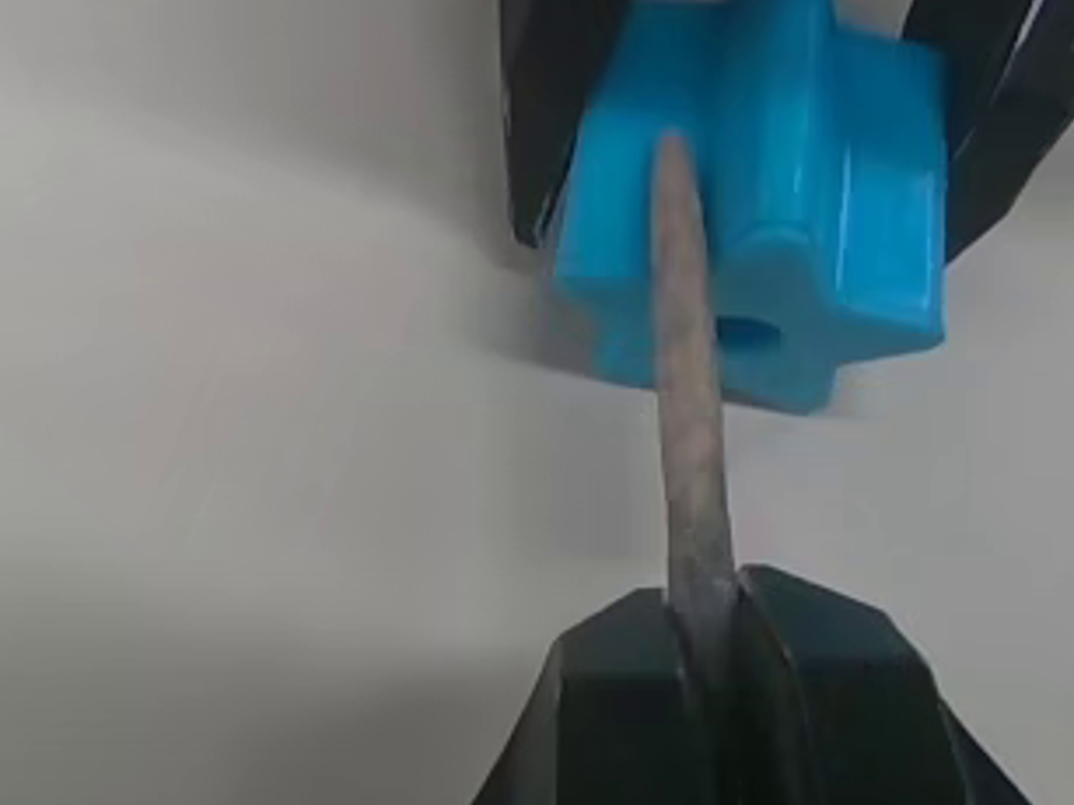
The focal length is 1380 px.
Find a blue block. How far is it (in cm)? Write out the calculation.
Location: (806, 113)
Opposite edges: (570, 174), (944, 183)
Size in pixels = sqrt((944 - 570)**2 + (183 - 174)**2) = 374 px
Actual size ~ 3.2 cm
Distance = focal length * actual size / size in pixels = 1380 * 3.2 / 374 = 11.8 cm
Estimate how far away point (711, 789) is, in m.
0.069
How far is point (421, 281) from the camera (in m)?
0.132
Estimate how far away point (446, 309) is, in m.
0.132
